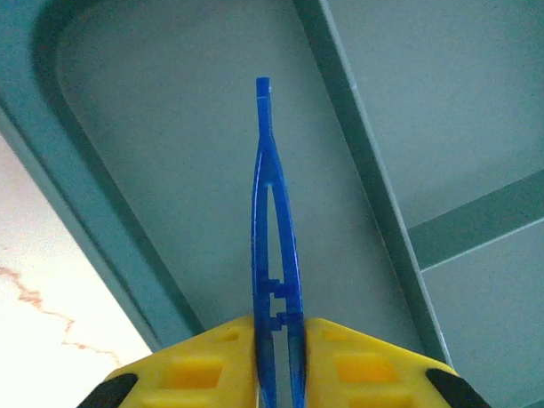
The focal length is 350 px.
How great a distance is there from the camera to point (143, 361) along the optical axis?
2.72 inches

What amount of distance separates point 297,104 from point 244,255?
5.2 cm

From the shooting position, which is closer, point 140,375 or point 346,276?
point 140,375

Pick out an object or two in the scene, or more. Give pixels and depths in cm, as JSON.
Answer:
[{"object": "dark-green divided plastic tray", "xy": [160, 118], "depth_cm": 10.4}]

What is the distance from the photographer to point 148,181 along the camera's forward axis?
10.9 cm

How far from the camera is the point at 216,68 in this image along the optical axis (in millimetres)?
101

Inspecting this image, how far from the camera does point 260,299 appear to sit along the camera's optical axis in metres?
0.082

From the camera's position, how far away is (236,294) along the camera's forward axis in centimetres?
12.1

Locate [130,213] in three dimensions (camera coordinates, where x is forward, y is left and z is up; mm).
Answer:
(109, 44, -3)

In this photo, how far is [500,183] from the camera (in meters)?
0.117

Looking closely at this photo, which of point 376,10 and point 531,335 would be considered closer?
point 376,10

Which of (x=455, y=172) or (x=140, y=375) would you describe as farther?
(x=455, y=172)

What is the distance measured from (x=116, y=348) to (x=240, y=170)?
0.081 m

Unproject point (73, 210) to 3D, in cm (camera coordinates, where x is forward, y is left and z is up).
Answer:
(8.3, 4.7, -0.1)

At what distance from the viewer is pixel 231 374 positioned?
0.064 m

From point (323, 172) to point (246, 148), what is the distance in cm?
2.5

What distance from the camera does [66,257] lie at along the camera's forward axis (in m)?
0.115

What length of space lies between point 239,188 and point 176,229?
0.024 metres
